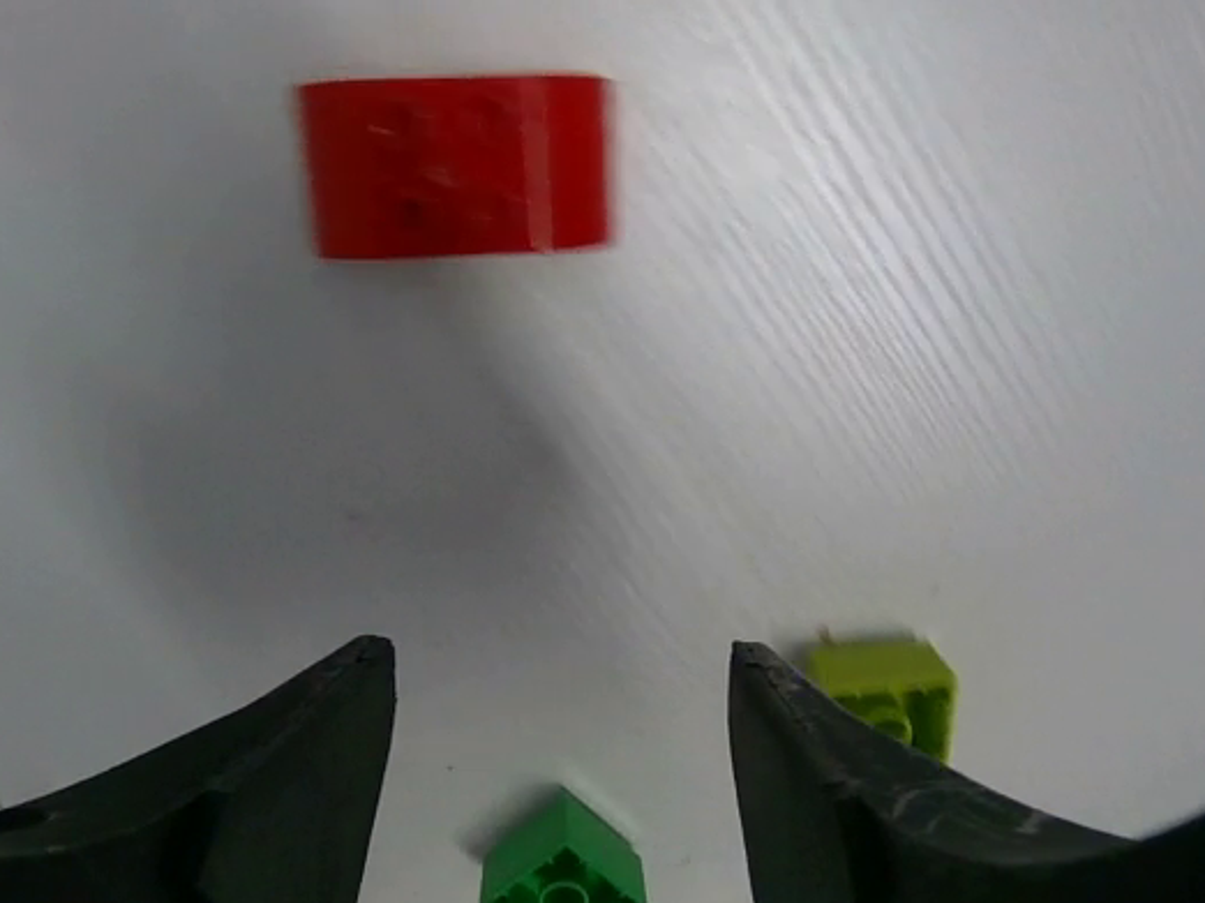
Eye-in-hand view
Along its longest axis, how long is the red lego at x=455, y=167? Answer: 2.3 in
Estimate the true distance between the small green brick at x=564, y=878 and the red lego at x=455, y=167. Answer: 6.7 in
What depth does the camera see the red lego at x=455, y=167 at? Answer: 6.6 in
